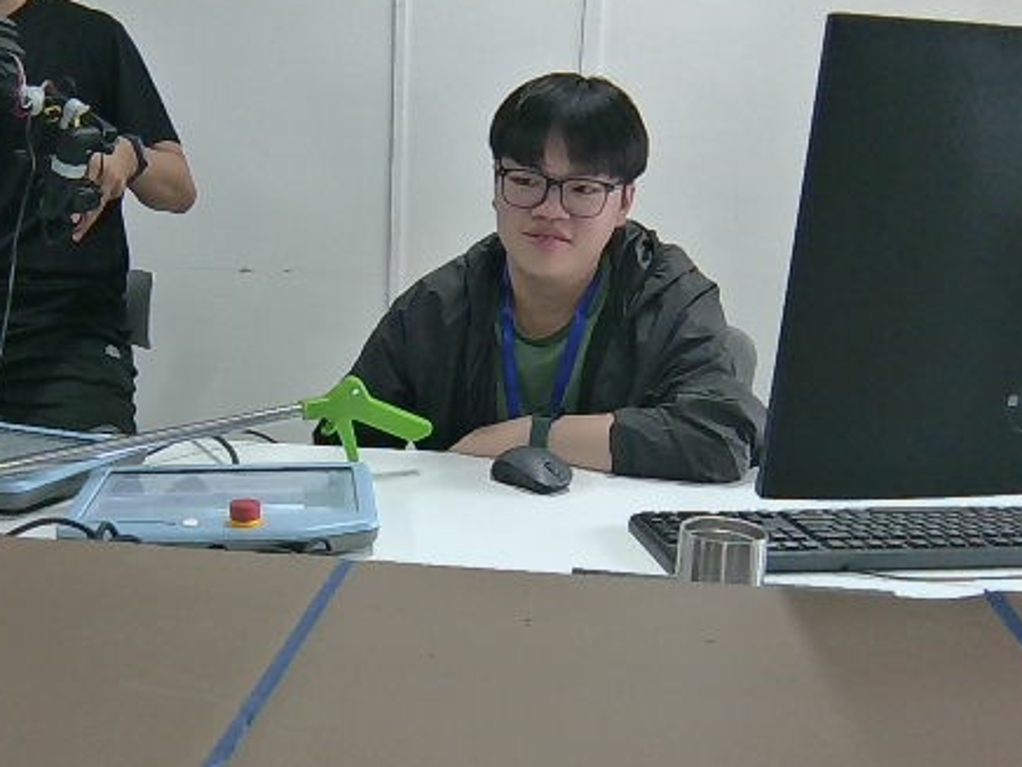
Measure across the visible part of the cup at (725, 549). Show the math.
True size ≈ 5.5 cm
Opposite edges: (679, 546), (766, 553)
Size in pixels = √((766 − 679)² + (553 − 546)²) = 87 px
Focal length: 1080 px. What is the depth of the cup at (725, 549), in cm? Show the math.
Depth = focal length × true size / size in pixels = 1080 × 5.5 / 87 = 68.3 cm
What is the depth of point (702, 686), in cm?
54.5
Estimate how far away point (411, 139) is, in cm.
251.6
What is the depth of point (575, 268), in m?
1.287
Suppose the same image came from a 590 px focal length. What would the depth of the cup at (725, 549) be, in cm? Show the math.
Depth = focal length × true size / size in pixels = 590 × 5.5 / 87 = 37.3 cm
